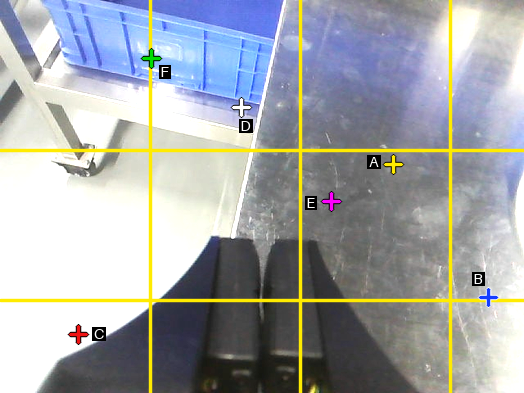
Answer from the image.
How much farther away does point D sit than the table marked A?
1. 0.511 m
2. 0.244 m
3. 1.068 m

1

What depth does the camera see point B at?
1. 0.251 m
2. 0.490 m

1

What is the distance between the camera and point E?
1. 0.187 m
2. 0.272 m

2

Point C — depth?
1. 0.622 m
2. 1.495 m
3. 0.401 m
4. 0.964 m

4

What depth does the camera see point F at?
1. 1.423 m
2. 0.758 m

2

